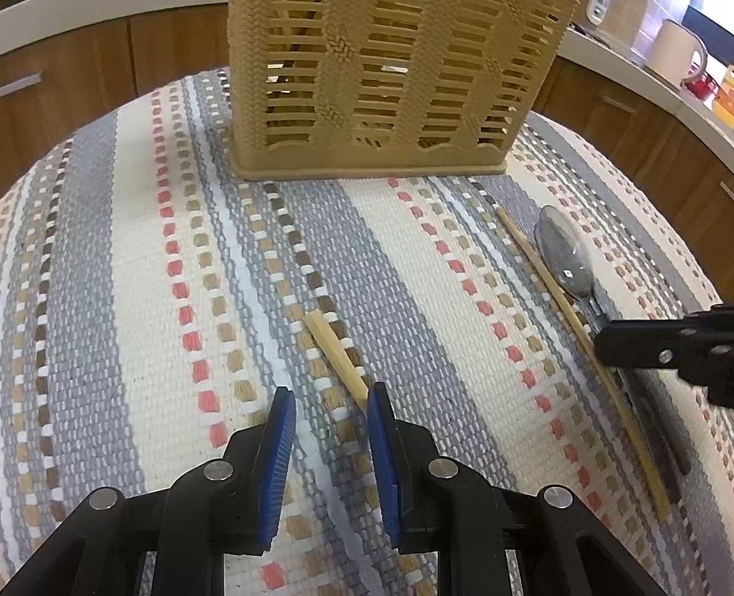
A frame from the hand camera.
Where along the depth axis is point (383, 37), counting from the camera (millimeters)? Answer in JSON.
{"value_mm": 146}
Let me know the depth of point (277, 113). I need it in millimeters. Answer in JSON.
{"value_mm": 168}
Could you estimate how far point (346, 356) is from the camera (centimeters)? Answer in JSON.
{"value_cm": 14.3}
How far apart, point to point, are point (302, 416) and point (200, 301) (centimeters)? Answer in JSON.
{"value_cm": 6.4}
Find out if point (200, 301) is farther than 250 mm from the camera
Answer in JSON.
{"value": false}
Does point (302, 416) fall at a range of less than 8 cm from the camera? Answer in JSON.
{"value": false}
